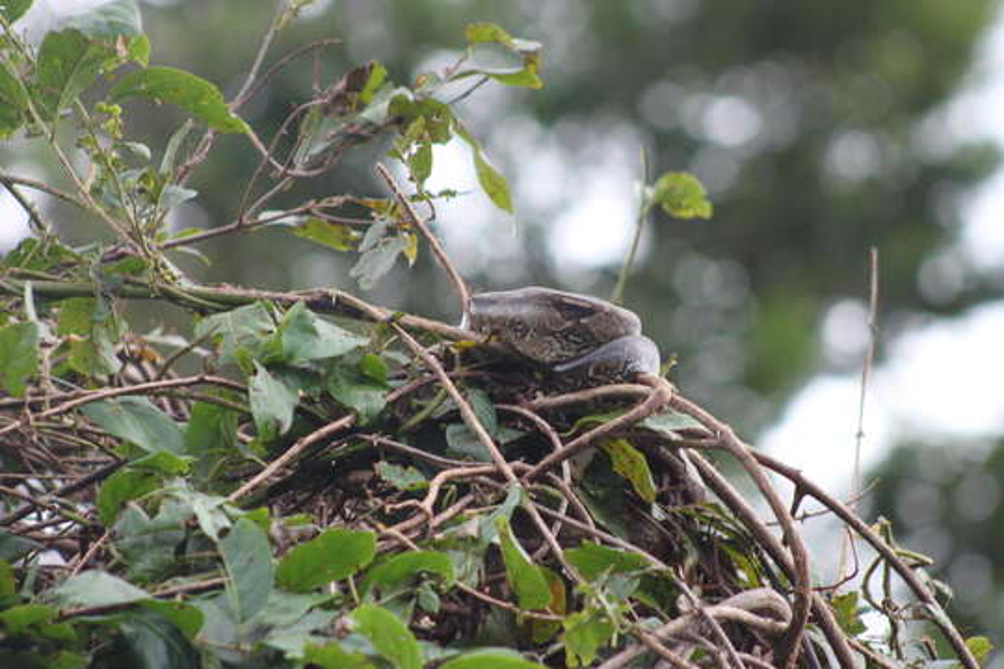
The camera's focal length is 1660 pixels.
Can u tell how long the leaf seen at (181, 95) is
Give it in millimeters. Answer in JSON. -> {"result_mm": 92}
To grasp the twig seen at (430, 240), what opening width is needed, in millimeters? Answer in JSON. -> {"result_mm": 8}
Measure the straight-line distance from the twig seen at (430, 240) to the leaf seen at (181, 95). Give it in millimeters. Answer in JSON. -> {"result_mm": 202}
